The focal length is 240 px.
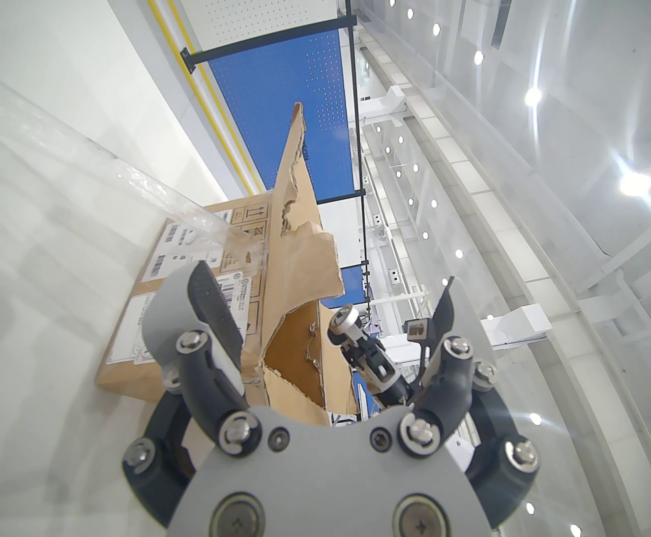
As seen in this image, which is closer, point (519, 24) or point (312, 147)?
point (312, 147)

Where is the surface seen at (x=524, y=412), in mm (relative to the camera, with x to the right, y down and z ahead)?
(3798, 2849, 4534)

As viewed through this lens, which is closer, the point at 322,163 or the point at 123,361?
the point at 123,361

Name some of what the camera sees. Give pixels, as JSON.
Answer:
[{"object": "clear plastic strip", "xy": [126, 177]}]

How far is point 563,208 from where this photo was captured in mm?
4283

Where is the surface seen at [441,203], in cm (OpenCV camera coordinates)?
(299.0, -179.3, 658.9)

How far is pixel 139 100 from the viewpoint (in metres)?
0.322

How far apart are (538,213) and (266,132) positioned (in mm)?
5471

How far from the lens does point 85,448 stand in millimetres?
188

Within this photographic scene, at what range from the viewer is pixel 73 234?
0.707 ft

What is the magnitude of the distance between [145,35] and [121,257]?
1714mm

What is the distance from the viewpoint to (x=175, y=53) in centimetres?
145.1

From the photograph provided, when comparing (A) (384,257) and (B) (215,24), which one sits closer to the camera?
(B) (215,24)

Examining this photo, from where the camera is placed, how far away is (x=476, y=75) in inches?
225.64

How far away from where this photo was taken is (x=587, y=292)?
428.3 centimetres

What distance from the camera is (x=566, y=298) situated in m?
4.349

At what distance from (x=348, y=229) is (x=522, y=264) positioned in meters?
3.879

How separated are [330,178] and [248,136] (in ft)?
2.919
